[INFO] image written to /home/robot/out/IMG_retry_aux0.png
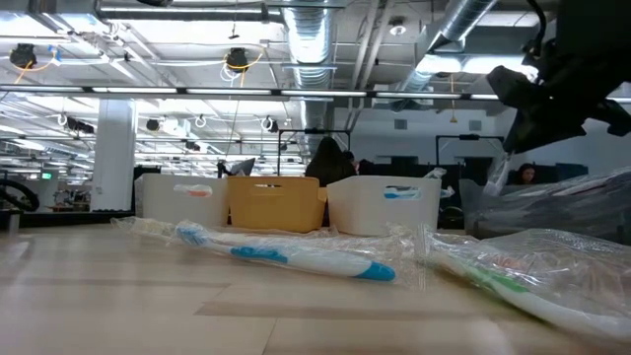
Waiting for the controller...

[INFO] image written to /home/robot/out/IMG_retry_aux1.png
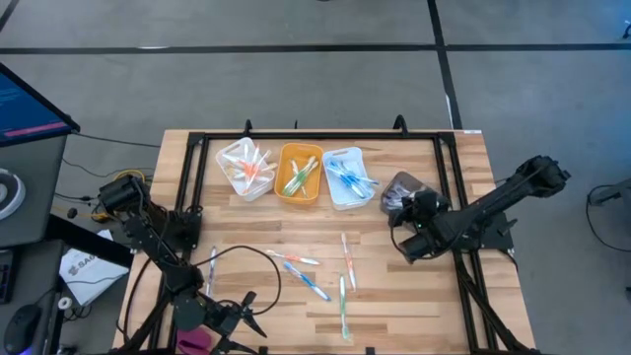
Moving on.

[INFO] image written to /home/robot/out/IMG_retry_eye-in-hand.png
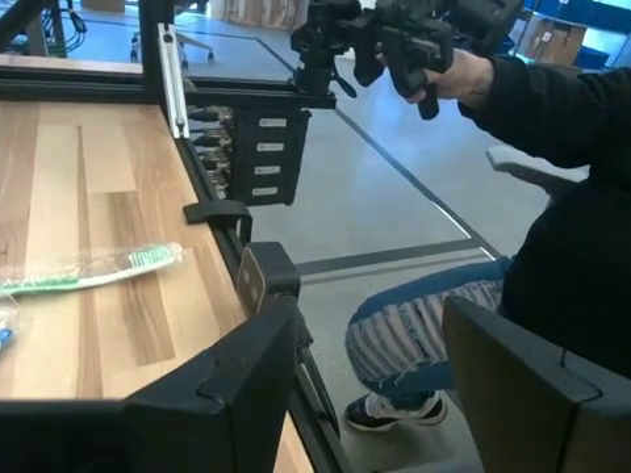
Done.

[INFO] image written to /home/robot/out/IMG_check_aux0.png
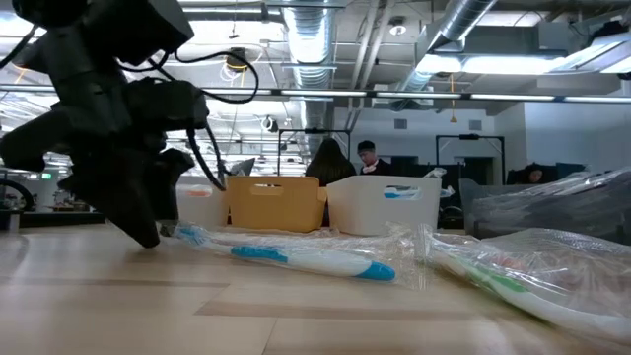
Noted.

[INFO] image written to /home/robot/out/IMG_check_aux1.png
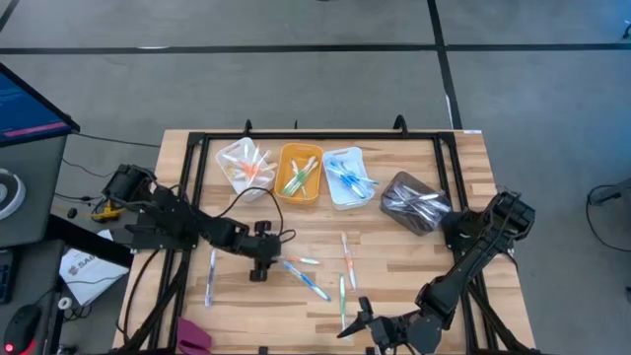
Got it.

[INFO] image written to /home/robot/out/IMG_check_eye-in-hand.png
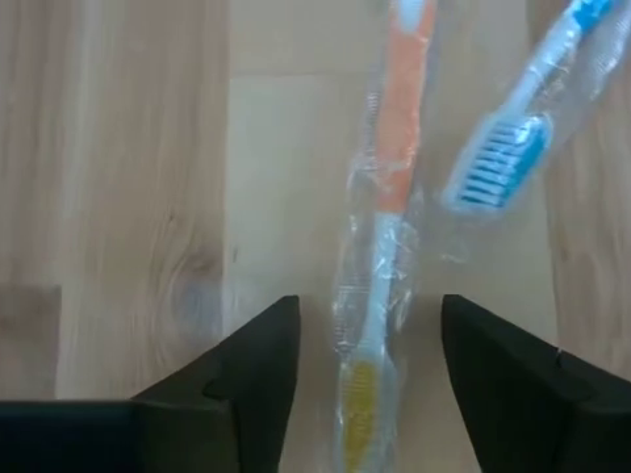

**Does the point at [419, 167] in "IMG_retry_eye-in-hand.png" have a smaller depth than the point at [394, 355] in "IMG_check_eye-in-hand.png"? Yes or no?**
No

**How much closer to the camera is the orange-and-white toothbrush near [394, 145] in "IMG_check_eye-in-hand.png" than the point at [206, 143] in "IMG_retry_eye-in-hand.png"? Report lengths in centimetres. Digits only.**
58.1

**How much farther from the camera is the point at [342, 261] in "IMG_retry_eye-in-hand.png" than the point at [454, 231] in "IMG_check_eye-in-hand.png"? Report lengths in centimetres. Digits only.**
166.6

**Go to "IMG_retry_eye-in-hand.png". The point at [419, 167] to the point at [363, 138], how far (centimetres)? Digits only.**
46.4

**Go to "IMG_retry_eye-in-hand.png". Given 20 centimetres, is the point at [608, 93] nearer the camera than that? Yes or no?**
No

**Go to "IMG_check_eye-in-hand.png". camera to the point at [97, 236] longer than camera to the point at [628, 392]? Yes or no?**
Yes

